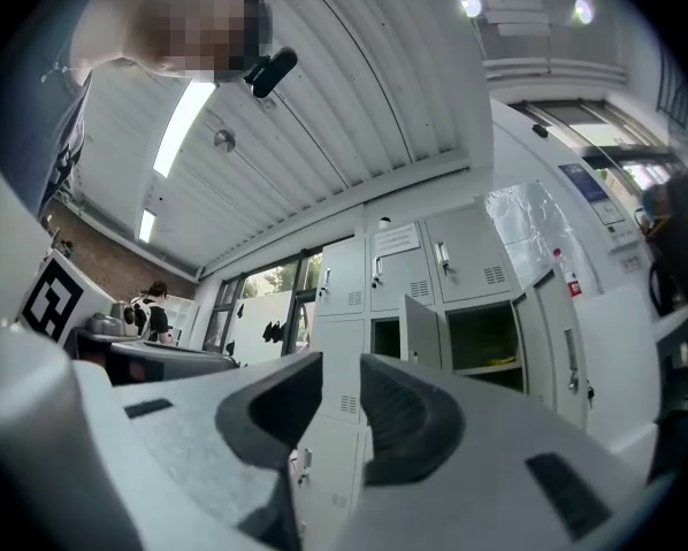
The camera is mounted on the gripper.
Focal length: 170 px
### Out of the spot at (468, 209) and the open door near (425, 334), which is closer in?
Pretty sure it's the open door near (425, 334).

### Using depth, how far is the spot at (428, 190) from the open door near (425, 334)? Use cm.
Roughly 144.1 centimetres.

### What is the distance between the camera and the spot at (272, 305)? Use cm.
It's about 232.3 centimetres away.

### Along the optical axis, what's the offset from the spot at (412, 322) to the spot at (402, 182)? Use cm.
Around 106.7 centimetres, I think.

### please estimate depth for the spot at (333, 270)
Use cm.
Roughly 94.9 centimetres.

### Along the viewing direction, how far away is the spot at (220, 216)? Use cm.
Approximately 219.9 centimetres.

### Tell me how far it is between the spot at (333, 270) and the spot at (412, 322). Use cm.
59.1 centimetres or so.

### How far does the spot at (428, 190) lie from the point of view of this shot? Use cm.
That's 140.8 centimetres.

